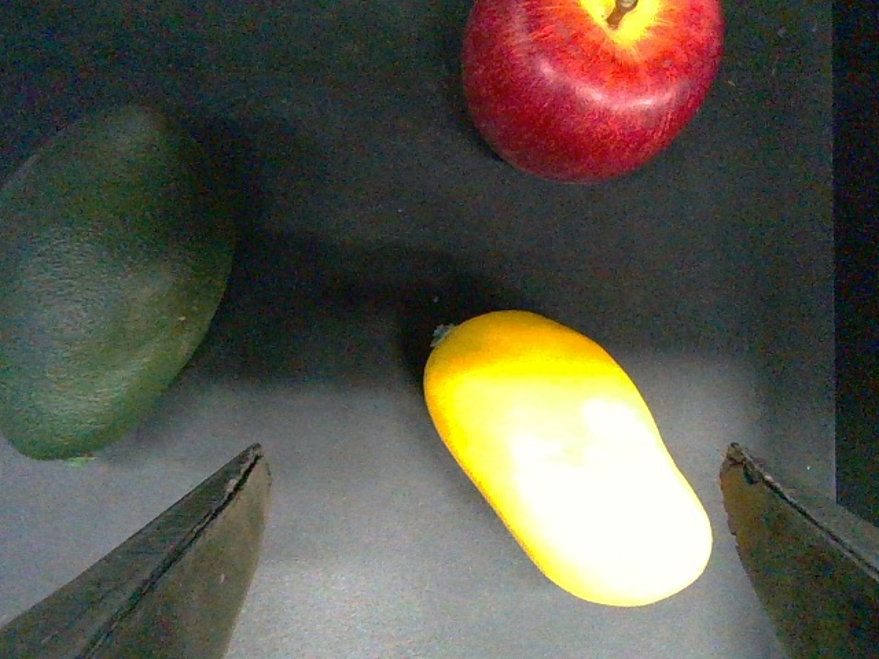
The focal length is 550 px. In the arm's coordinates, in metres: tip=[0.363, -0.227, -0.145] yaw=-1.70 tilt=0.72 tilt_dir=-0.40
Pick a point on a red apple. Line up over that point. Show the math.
Red apple: at (581, 88)
Going straight down, the gripper lands at: (395, 443)
Gap right in the picture ≈ 0.037 m
Gap up in the picture ≈ 0.100 m
Picture right, in the arm's axes = (cos(yaw), sin(yaw)) = (cos(-1.70), sin(-1.70)) = (-0.129, -0.992)
Picture up, in the arm's axes = (-sin(yaw), cos(yaw)) = (0.992, -0.129)
Move = gap right * picture right + gap up * picture up = 0.037 * (-0.129, -0.992) + 0.100 * (0.992, -0.129) = (0.094, -0.050) m
Target = tip + move = (0.363, -0.227) + (0.094, -0.050) = (0.457, -0.277) m
Length of the move = sqrt(0.094^2 + (-0.050)^2) = 0.106 m
Lined up before moving (within 0.02 m)? 0.106 >= 0.02, so no
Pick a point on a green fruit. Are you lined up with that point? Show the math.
Green fruit: at (117, 229)
Going straight down, the gripper lands at: (395, 443)
Gap right in the picture ≈ -0.078 m
Gap up in the picture ≈ 0.051 m
Picture right, in the arm's axes = (cos(yaw), sin(yaw)) = (cos(-1.70), sin(-1.70)) = (-0.129, -0.992)
Picture up, in the arm's axes = (-sin(yaw), cos(yaw)) = (0.992, -0.129)
Move = gap right * picture right + gap up * picture up = -0.078 * (-0.129, -0.992) + 0.051 * (0.992, -0.129) = (0.061, 0.071) m
Target = tip + move = (0.363, -0.227) + (0.061, 0.071) = (0.424, -0.156) m
Length of the move = sqrt(0.061^2 + 0.071^2) = 0.094 m
Lined up (within 0.02 m)? 0.094 >= 0.02, so no
